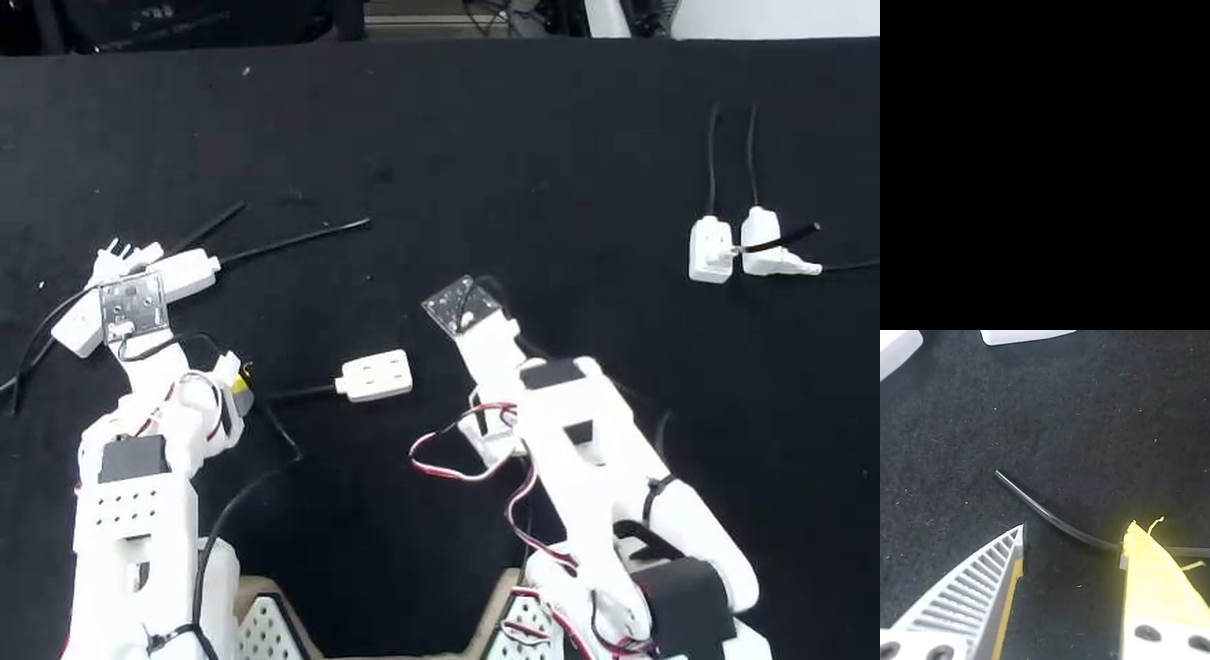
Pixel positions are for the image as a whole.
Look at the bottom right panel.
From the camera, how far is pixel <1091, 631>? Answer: It's roughly 6.1 in from the lens.
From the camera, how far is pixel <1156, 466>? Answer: It's roughly 6.4 in from the lens.
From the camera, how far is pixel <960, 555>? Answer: It's roughly 6.1 in from the lens.
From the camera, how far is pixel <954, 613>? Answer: It's roughly 3.3 in from the lens.
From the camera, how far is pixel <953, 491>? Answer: It's roughly 6.2 in from the lens.
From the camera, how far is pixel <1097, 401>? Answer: It's roughly 6.5 in from the lens.
